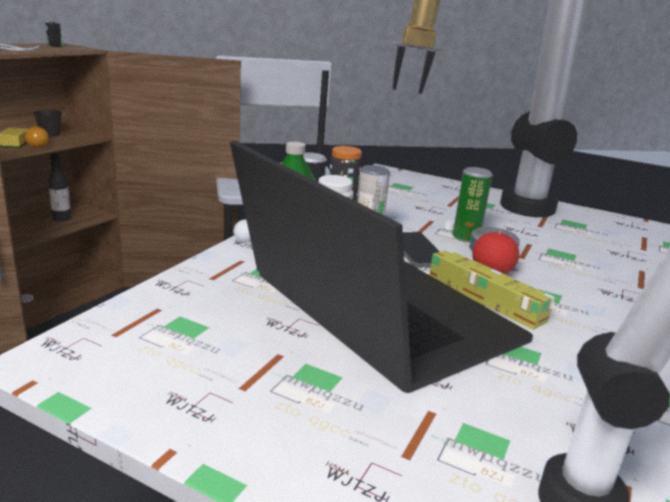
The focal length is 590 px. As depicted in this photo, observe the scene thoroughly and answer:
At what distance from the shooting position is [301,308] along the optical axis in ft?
2.711

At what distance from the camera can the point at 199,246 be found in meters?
2.171

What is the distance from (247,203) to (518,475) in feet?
1.619

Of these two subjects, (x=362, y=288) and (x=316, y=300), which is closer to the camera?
(x=362, y=288)

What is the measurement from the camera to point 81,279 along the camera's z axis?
88.31 inches

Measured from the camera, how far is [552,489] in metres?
0.519

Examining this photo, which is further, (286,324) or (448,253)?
(448,253)

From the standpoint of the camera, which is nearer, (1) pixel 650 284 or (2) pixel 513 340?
(1) pixel 650 284

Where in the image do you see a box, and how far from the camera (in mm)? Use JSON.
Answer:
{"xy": [493, 289], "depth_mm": 870}

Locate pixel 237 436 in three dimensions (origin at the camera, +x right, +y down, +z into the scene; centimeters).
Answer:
(-9.7, 18.6, 58.7)

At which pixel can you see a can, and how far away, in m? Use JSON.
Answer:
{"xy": [472, 202], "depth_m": 1.081}

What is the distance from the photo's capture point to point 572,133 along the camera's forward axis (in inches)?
48.37

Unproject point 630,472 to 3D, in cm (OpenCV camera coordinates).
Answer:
(29.2, 22.0, 58.9)

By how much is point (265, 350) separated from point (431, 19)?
672mm

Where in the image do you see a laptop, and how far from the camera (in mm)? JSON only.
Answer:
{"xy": [362, 279], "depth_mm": 650}

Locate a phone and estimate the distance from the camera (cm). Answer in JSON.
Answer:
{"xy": [418, 249], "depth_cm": 104.5}

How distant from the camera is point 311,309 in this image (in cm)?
79.9

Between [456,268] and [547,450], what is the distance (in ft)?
1.166

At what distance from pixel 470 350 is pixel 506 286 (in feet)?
0.499

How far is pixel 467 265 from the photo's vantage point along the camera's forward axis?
0.913 metres

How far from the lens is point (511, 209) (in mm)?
1294
